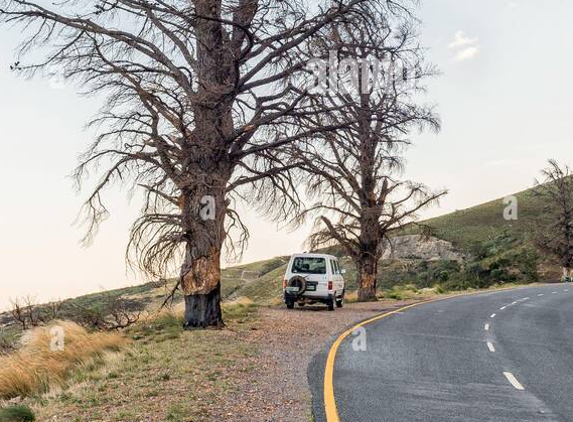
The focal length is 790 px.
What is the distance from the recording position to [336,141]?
1879cm

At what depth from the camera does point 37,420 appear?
9.92 metres

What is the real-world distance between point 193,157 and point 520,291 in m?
29.9

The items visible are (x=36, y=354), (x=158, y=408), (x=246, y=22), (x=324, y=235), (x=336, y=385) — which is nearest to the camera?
(x=158, y=408)

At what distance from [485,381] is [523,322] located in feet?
37.8

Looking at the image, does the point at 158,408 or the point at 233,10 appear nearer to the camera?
the point at 158,408

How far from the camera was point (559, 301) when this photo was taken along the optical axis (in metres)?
33.9

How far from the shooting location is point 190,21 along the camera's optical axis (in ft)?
58.8

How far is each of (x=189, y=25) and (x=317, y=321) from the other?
9567 mm

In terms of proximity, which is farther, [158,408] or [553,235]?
[553,235]

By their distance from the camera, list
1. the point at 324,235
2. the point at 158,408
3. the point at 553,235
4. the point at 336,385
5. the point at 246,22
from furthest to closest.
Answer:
the point at 553,235
the point at 324,235
the point at 246,22
the point at 336,385
the point at 158,408

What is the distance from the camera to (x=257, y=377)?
1278 centimetres

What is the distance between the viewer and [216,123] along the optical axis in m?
18.0

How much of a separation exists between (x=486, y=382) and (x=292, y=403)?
3.92 m

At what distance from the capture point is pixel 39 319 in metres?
24.2

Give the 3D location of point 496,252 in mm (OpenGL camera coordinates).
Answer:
(19874, -3860, -73515)

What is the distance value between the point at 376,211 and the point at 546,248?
40.6 meters

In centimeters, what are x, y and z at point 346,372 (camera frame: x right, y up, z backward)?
(104, -267, -1354)

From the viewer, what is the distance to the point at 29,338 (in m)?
18.3

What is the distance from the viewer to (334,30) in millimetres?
17582

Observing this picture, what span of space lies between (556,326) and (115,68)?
14519 mm

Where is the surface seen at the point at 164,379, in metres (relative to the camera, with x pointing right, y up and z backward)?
(-1.76, -2.44, -12.17)

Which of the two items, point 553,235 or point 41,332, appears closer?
point 41,332
